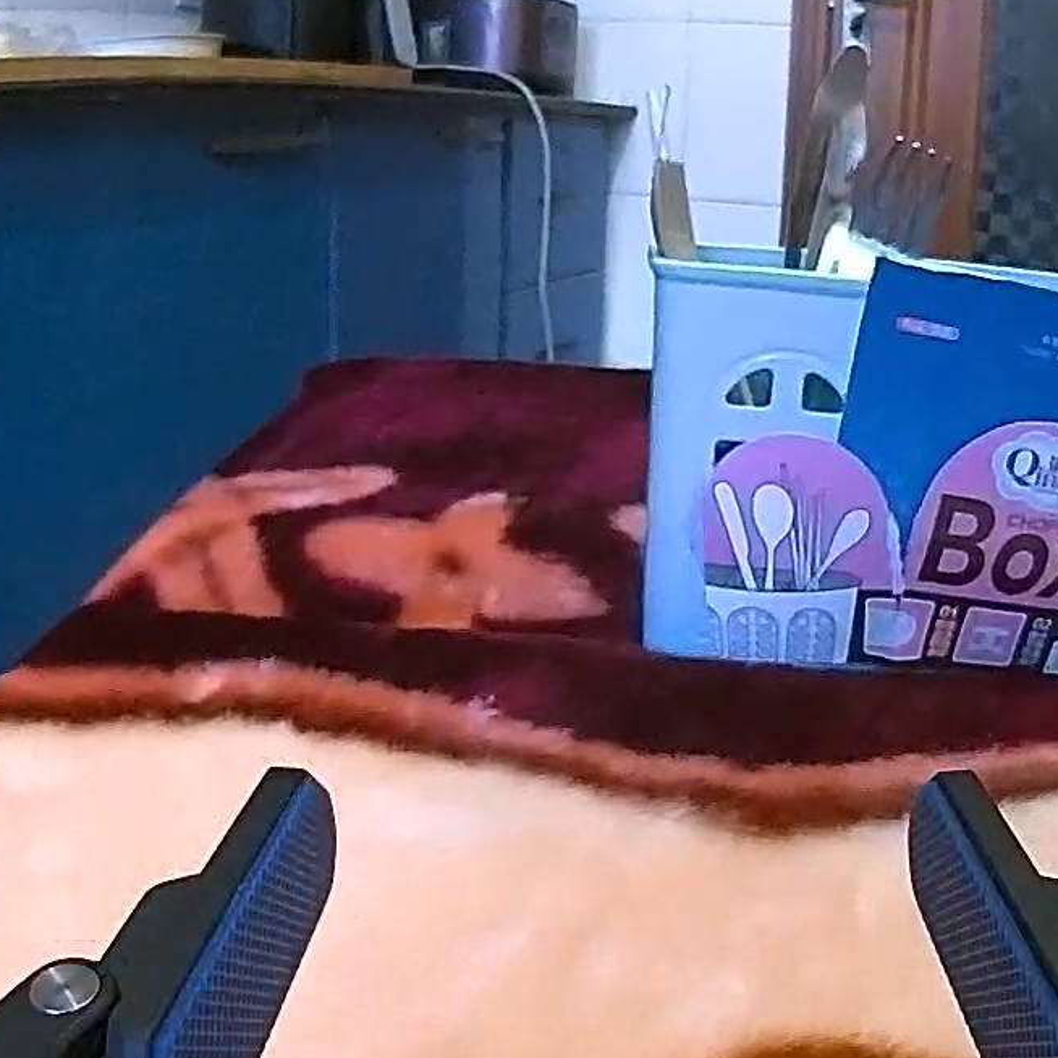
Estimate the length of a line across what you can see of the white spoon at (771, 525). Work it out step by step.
Actual size ~ 2.9 cm
Edge pixels: (771, 482), (771, 586)
Size in pixels = 586 - 482 = 104 px
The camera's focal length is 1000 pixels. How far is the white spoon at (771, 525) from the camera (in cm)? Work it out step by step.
Distance = focal length * actual size / size in pixels = 1000 * 2.9 / 104 = 27.9 cm
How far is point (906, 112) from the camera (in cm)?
139.1
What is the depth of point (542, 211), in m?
1.347
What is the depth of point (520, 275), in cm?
133.2
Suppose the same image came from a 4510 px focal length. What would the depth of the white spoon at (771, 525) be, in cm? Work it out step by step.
Distance = focal length * actual size / size in pixels = 4510 * 2.9 / 104 = 125.8 cm
